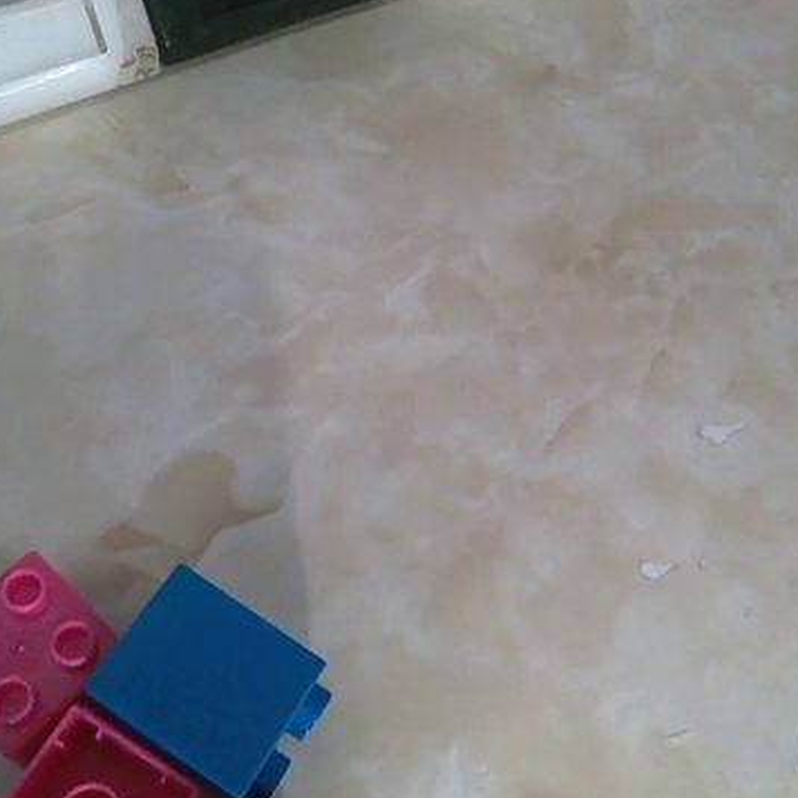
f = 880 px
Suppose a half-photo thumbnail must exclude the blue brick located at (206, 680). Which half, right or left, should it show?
right
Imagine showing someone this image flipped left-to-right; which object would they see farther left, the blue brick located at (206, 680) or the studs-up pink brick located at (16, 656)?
the blue brick
